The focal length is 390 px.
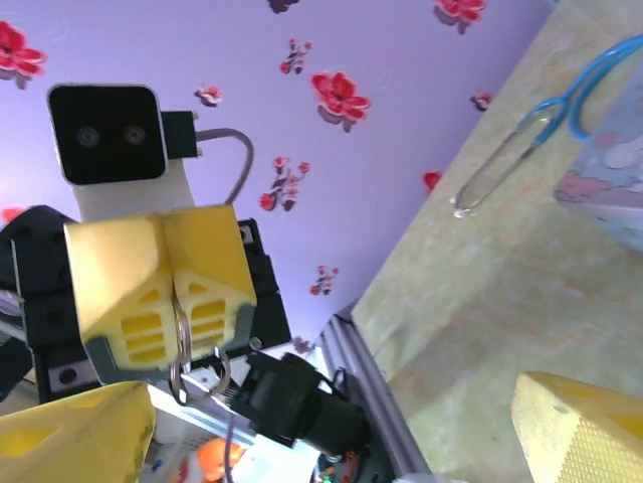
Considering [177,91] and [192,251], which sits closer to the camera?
[192,251]

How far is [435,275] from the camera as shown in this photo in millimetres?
513

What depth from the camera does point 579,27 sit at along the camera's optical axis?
21.08 inches

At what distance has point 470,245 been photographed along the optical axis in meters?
0.476

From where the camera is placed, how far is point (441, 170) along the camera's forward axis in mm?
753

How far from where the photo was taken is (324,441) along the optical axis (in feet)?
1.398

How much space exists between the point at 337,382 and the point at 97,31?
0.687 metres

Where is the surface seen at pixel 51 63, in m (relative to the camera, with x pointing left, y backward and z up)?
(0.456, -0.647, 0.298)

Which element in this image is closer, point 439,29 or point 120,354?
point 120,354

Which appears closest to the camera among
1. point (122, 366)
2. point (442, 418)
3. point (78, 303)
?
point (78, 303)

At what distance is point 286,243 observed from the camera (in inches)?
29.21

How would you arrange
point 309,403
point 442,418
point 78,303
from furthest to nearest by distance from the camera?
point 309,403
point 442,418
point 78,303

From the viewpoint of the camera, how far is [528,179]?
442mm

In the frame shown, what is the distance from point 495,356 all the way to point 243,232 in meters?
0.262

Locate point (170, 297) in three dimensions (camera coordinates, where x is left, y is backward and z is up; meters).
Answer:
(0.042, -0.106, -0.015)

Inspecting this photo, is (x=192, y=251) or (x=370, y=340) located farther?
(x=370, y=340)

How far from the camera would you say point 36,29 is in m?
0.635

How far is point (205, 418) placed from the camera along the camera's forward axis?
2.329 ft

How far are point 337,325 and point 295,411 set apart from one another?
323 mm

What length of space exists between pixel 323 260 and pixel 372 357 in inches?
9.77

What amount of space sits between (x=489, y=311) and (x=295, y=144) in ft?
1.530

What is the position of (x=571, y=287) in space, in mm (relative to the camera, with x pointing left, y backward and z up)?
(-198, -311, -36)

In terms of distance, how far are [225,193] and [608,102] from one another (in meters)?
0.570
